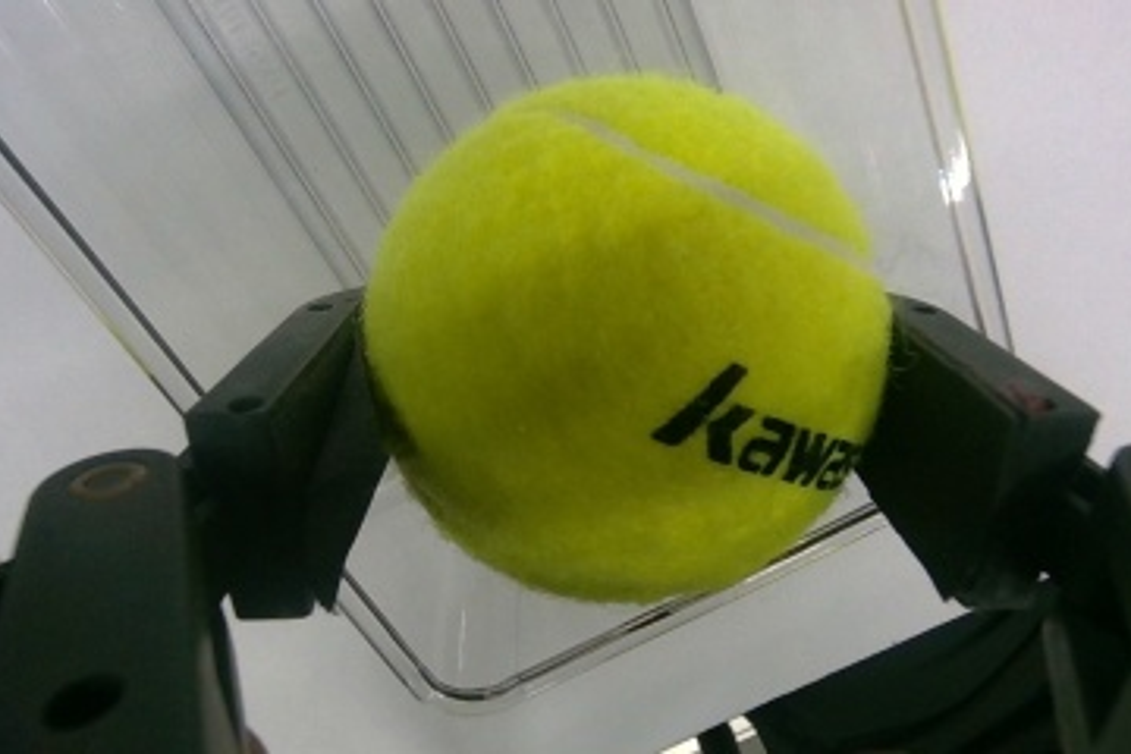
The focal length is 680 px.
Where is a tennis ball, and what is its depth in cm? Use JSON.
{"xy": [626, 306], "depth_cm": 6.0}
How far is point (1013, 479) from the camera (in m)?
0.073
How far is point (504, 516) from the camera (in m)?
0.073
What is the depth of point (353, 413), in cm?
8.7
